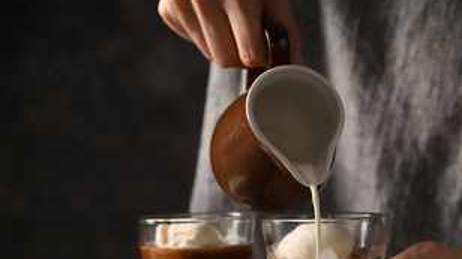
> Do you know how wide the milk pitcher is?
7.9 centimetres
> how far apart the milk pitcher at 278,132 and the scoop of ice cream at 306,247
8.2 centimetres
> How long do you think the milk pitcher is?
12.3 centimetres
